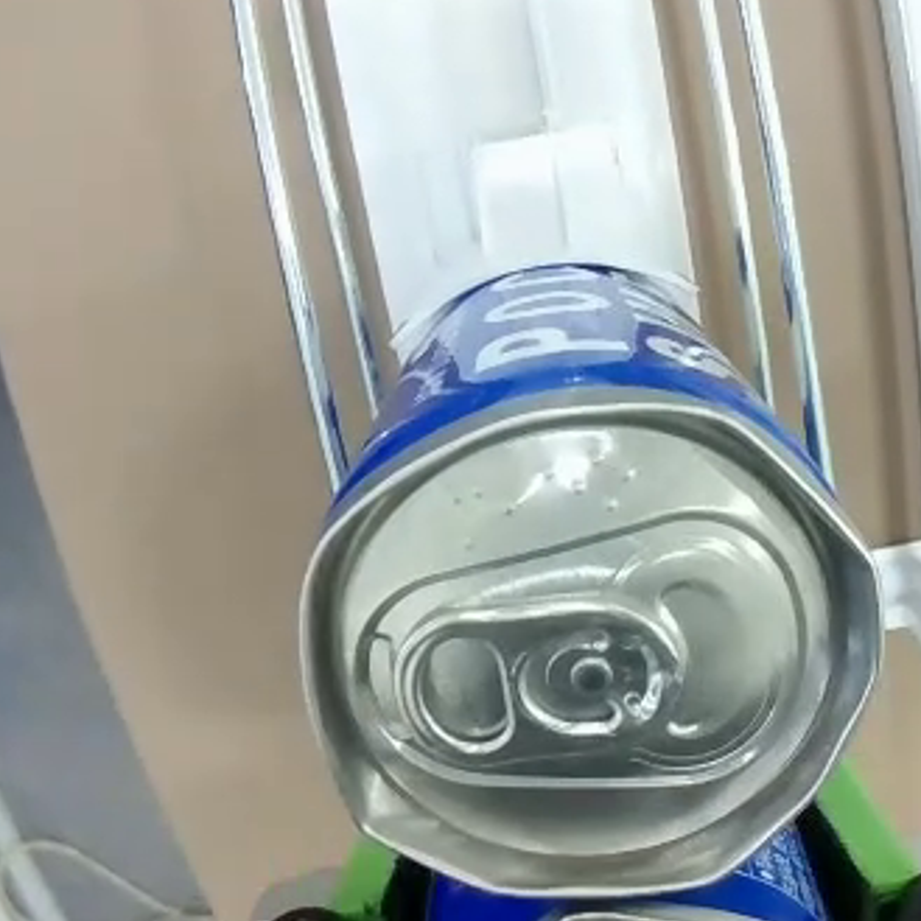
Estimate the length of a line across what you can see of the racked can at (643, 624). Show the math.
Physical size ≈ 4.8 cm
Edge pixels: (352, 479), (850, 728)
Apparent size = √((850 - 352)² + (728 - 479)²) = 557 px
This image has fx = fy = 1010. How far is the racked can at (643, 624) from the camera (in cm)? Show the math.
Distance from the camera = focal length · physical size / apparent size = 1010 · 4.8 / 557 = 8.7 cm
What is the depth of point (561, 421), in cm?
7.7
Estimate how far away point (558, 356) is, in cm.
9.0
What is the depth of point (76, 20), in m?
0.185
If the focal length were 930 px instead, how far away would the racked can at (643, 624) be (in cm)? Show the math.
Distance from the camera = focal length · physical size / apparent size = 930 · 4.8 / 557 = 8.0 cm
